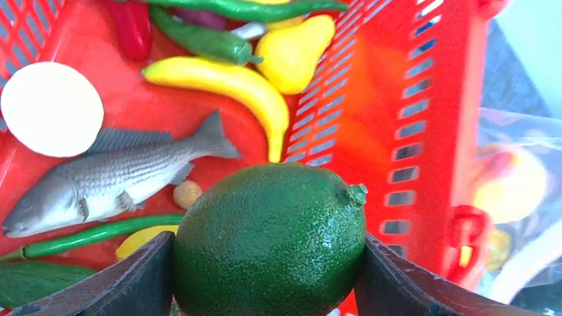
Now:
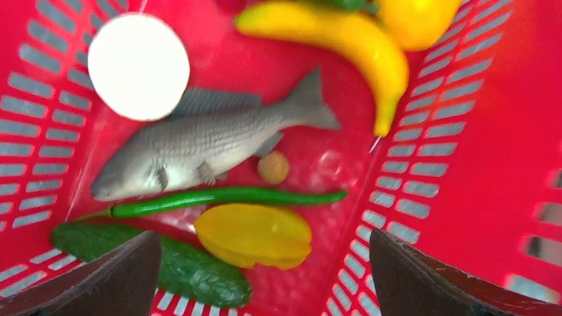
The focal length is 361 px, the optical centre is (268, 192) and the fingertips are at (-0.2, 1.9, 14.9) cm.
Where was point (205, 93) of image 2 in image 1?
[119, 132]
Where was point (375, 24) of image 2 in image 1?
[258, 74]
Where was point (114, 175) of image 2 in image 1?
[31, 209]
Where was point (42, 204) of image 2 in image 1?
out of view
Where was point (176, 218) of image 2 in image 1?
[94, 251]
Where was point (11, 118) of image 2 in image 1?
out of view
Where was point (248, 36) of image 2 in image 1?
[155, 84]
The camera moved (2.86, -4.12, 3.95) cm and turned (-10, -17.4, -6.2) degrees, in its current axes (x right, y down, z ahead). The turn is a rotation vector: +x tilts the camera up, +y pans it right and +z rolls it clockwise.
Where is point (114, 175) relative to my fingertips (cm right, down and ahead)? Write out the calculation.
In image 1: (31, 209)
Lens distortion: small
Corrected for the turn = (31, 209) rotated by (10, 17.4, 6.2) degrees = (166, 130)
Shift in x = 166 - 114 = 52 px
Pixels from centre = 166 - 268 = -102 px
Depth = (focal length · move right - pixels from centre · move ahead) / shift = (361 · 2.86 - (-102) · 3.95) / 52 = (1032.46 - (-402.9)) / 52 = 1435.36 / 52 = 27.6 cm
Right of the camera = (x - centre x) · depth / focal length = (114 - 268) · 27.6 / 361 = -11.8 cm
Down from the camera = (y - centre y) · depth / focal length = (175 - 192) · 27.6 / 361 = -1.3 cm
Offset = (right, down, depth) - fingertips = (-11.8, -1.3, 27.6) - (-0.2, 1.9, 14.9) = (-11.6, -3.2, 12.7) cm
Would the fingertips close on that exact spot? no
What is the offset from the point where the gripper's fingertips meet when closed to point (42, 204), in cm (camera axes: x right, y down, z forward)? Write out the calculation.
In image 1: out of view, so can't triangulate
Depth by eye ≈ 28.7 cm
Right of the camera ≈ -18.2 cm
Down from the camera ≈ 0.9 cm
Offset = (right, down, depth) - fingertips = (-18.2, 0.9, 28.7) - (-0.2, 1.9, 14.9) = (-18.0, -1.0, 13.8) cm
Would the fingertips close on that exact spot? no
